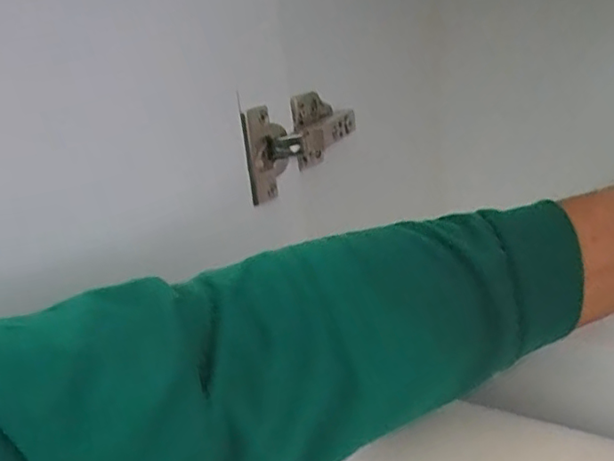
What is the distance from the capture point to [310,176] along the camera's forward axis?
1.670 ft

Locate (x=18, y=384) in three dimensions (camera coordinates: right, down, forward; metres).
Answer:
(-0.095, 0.051, 0.205)

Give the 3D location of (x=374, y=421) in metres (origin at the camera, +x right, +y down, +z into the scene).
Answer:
(0.031, 0.089, 0.292)

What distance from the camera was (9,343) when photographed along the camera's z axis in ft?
0.714

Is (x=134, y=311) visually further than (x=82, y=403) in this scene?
Yes

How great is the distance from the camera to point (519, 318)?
29.0 cm

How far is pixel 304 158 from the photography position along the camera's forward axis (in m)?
0.463

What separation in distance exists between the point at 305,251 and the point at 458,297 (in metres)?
0.076

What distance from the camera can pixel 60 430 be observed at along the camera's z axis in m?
0.208

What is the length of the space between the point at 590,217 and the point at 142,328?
222 mm

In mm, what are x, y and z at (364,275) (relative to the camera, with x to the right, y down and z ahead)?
(27, 21, 294)

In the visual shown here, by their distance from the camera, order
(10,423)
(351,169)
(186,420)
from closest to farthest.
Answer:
(10,423) → (186,420) → (351,169)

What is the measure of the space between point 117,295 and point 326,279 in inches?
3.73

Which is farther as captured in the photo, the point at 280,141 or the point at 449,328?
the point at 280,141

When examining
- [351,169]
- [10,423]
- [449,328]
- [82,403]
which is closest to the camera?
[10,423]

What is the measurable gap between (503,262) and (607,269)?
0.060 m

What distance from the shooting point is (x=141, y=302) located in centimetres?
26.5

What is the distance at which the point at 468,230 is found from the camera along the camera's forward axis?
30.6 centimetres

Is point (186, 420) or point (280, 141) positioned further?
point (280, 141)

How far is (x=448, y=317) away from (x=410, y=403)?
45 millimetres

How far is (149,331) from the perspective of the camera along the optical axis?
0.254m

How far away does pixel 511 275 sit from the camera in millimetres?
291
